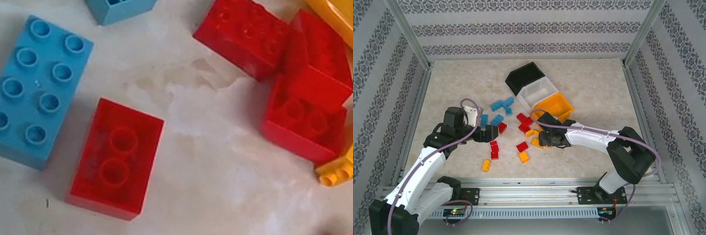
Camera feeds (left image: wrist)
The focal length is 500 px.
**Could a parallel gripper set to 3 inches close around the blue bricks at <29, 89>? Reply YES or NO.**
YES

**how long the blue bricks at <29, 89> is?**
Roughly 2.6 inches

